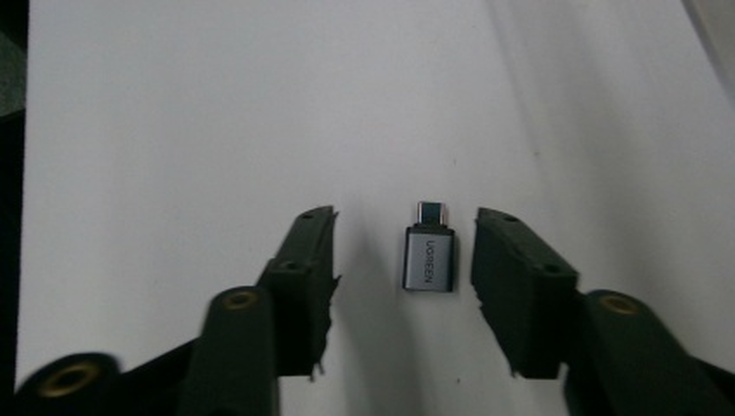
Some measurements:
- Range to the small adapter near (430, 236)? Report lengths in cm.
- Roughly 11.1 cm from the viewpoint.
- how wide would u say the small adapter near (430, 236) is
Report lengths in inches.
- That'd be about 0.5 in.
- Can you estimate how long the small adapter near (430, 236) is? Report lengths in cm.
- About 2.6 cm, I think.
